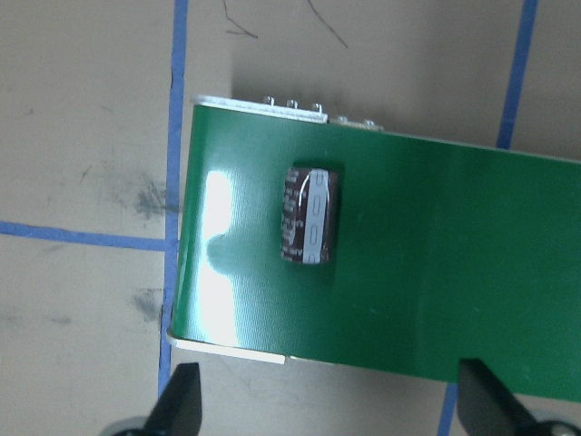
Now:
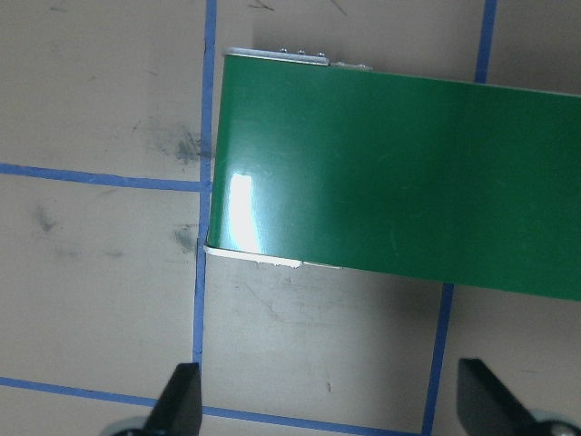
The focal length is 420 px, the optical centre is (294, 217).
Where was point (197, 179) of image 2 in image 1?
[162, 236]
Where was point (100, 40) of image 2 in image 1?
[40, 65]
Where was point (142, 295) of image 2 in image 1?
[95, 368]
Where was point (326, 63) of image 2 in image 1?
[323, 119]
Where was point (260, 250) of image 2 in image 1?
[236, 342]
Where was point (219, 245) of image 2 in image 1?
[184, 336]
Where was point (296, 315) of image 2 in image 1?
[278, 394]
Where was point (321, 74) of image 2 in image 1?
[317, 134]
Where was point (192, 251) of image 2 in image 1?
[155, 319]
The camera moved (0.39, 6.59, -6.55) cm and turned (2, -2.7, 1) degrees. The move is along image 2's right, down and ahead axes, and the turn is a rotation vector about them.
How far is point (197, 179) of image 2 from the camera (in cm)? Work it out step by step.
Match in image 1: (162, 236)
Lens distortion: small
With the camera's turn undone = (162, 236) rotated by (-2, 2.7, -1) degrees = (184, 252)
Parallax in y = 252 - 179 = 73 px
Pixels from centre = 252 - 217 = 35 px
Depth = (focal length * move down - pixels from centre * move ahead) / parallax = (420 * 6.59 - 35 * (-6.55)) / 73 = (2767.8 - (-229.25)) / 73 = 2997.05 / 73 = 41.1 cm
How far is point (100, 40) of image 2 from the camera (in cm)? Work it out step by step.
Match in image 1: (40, 65)
Lens distortion: small
With the camera's turn undone = (40, 65) rotated by (-2, 2.7, -1) degrees = (67, 89)
Parallax in y = 89 - 40 = 49 px
Pixels from centre = 89 - 217 = -128 px
Depth = (focal length * move down - pixels from centre * move ahead) / parallax = (420 * 6.59 - (-128) * (-6.55)) / 49 = (2767.8 - 838.4) / 49 = 1929.4 / 49 = 39.4 cm
